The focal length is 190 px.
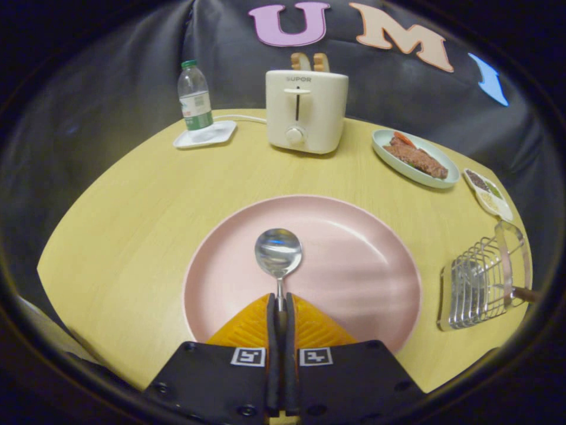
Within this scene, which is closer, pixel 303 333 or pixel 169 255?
pixel 303 333

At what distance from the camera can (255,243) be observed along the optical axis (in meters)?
0.186

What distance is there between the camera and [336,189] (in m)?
0.261

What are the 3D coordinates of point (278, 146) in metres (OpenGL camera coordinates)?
(-0.008, 0.133, -0.320)

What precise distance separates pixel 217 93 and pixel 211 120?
0.416 metres

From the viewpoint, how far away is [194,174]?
0.290m

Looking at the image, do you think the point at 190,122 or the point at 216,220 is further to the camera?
the point at 190,122

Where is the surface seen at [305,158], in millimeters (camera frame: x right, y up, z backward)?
(38, 106, -316)

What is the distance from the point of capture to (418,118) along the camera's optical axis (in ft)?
1.449

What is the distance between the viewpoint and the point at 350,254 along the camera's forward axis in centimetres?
18.1

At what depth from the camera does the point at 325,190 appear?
26.0cm

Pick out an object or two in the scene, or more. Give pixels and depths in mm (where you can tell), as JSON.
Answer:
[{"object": "pink plate", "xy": [363, 260], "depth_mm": 175}, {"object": "spoon", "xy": [278, 252], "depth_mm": 176}, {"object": "wire cutlery holder", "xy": [477, 283]}]

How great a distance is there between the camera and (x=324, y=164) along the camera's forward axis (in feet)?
0.995

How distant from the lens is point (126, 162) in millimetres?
350

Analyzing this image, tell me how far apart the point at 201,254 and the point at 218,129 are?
1.279 ft

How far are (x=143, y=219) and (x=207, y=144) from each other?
0.718 feet

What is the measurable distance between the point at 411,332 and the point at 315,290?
0.101m
